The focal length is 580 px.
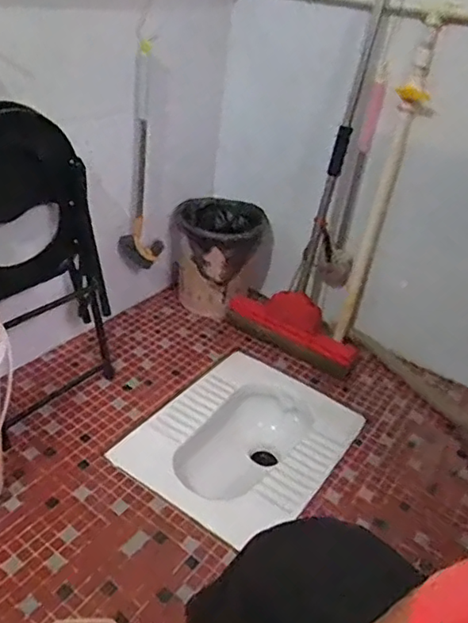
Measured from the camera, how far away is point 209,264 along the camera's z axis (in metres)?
1.524

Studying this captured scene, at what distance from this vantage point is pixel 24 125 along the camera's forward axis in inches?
42.03

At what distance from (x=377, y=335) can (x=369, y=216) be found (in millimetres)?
480

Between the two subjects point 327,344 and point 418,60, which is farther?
point 327,344

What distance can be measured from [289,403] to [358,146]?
2.095 ft

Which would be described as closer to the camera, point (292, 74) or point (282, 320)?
point (292, 74)

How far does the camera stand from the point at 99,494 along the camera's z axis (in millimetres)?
1123

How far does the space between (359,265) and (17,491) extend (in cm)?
100.6

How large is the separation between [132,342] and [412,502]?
2.489ft

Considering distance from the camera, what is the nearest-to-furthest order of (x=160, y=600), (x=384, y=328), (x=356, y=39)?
(x=160, y=600) → (x=356, y=39) → (x=384, y=328)

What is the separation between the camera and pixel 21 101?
1053 mm

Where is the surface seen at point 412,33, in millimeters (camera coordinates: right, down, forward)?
(367, -574, 1171)

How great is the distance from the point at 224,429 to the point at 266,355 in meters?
0.229

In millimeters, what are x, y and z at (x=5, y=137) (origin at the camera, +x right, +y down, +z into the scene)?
(-428, -326, 1051)

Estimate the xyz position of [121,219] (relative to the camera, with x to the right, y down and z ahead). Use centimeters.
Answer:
(-29.4, -24.1, 149.8)

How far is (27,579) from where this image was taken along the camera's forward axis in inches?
38.06

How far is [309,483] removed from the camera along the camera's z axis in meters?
1.231

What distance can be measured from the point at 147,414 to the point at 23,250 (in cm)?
45.2

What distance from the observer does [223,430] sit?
56.98 inches

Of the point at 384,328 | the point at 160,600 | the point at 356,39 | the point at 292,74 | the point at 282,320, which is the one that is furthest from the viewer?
the point at 384,328

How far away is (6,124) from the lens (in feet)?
3.420

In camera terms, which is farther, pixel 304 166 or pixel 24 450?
pixel 304 166

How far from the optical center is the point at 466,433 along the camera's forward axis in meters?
1.353
